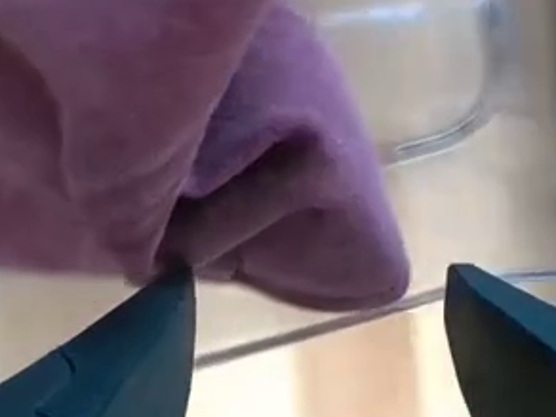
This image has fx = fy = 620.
Q1. farther from camera: the spot at column 119, row 406 or the spot at column 478, row 246?
A1. the spot at column 478, row 246

Q2. What's the camera's distance to the spot at column 343, row 370? Answer in cm.
A2. 19.9 cm

Q3. Has the spot at column 516, row 0 got more than 39 cm of space between it and the camera? Write 1 for yes and 0 for no.
A3. 0

